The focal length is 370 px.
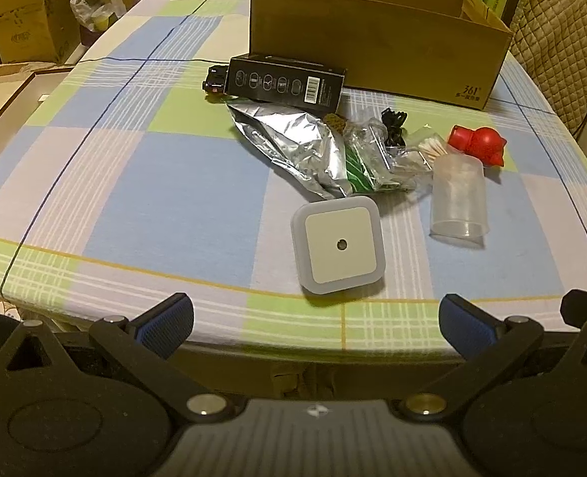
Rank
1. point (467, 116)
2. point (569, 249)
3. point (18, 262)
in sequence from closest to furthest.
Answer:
1. point (18, 262)
2. point (569, 249)
3. point (467, 116)

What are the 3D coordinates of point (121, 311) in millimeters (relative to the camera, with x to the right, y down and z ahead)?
(-128, 56, 256)

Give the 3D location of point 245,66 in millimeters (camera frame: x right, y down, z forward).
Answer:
(-54, -183, 371)

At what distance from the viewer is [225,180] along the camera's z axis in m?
0.345

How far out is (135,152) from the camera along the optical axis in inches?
14.14

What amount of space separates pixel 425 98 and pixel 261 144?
0.260m

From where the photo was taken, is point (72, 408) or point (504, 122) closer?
point (72, 408)

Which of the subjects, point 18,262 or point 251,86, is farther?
point 251,86

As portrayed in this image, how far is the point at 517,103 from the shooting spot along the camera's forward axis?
1.624 feet

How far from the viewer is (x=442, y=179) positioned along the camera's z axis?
317mm

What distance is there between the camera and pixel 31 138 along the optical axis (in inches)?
14.27

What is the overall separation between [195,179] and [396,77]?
0.945 feet

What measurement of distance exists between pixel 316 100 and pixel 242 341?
25.7cm

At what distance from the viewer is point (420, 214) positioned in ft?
1.104

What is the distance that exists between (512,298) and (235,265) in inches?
9.33

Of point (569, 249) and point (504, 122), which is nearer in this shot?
point (569, 249)

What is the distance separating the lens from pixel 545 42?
0.707 metres

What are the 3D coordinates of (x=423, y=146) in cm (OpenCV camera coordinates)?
(13.8, -9.7, 37.5)

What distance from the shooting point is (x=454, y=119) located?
0.443 metres

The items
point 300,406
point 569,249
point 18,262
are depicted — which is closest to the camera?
point 300,406

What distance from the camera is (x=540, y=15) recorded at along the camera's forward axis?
2.182 feet

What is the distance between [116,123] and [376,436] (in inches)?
16.96

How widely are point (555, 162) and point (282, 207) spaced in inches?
14.83
